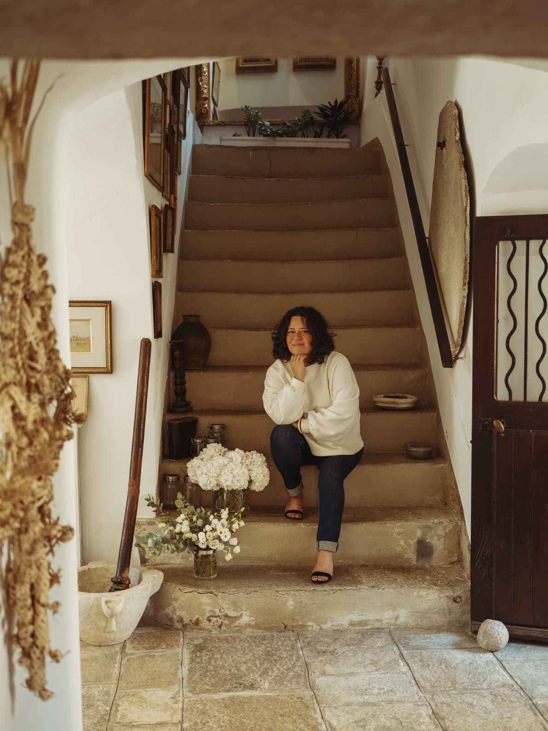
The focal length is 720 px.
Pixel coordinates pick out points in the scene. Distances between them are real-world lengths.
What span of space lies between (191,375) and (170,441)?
18.2 inches

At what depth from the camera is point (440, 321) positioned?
359 centimetres

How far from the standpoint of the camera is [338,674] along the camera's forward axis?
2733 millimetres

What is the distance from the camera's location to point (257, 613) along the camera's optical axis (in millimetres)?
3108

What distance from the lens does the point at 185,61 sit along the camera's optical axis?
169 centimetres

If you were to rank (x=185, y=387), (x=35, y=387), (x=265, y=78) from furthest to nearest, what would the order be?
(x=265, y=78)
(x=185, y=387)
(x=35, y=387)

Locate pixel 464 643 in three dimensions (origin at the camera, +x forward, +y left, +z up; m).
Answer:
(2.99, -0.78, -1.14)

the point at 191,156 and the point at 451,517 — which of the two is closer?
the point at 451,517

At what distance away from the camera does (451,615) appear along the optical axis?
3.15 meters

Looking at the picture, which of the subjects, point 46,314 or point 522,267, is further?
point 522,267

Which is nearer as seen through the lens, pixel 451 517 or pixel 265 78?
pixel 451 517

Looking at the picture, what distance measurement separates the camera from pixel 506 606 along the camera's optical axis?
3.00 meters

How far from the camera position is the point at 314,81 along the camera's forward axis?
691 centimetres

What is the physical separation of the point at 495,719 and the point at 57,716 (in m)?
1.45

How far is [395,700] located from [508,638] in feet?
2.23

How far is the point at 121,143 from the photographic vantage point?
296 cm

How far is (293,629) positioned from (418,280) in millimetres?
2105

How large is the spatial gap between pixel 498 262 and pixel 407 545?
1.37 metres

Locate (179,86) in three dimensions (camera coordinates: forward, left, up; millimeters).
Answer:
(4071, 533, 1575)

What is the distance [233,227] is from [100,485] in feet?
7.55

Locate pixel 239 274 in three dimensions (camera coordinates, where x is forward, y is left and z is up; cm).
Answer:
(465, 22, 58)

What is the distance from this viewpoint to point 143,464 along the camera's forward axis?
11.4ft

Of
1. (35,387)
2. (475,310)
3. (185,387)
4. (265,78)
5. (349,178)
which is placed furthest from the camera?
(265,78)
